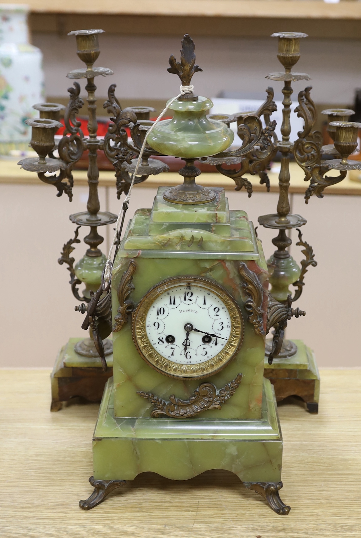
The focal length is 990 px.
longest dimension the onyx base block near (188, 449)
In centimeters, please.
19.2
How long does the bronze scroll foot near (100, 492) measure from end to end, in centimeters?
5.3
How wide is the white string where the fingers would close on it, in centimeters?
0.2
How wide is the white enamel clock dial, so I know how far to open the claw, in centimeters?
10.9
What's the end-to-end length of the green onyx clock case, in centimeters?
27.4
